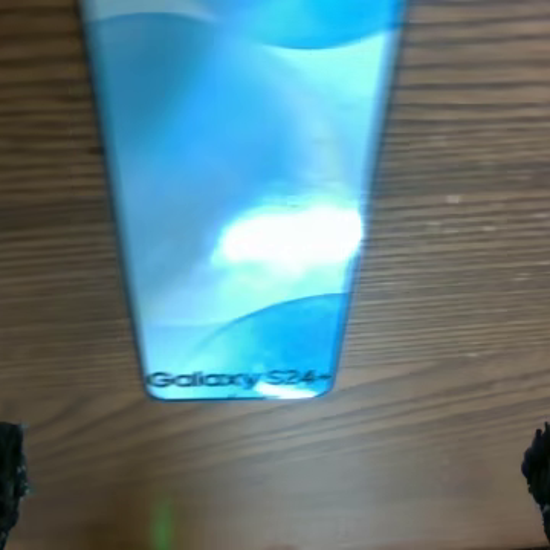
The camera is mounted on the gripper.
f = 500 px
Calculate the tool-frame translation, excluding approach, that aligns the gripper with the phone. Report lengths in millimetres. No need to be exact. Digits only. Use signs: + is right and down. (-7, -28)
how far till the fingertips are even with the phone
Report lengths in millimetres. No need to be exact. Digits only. 69
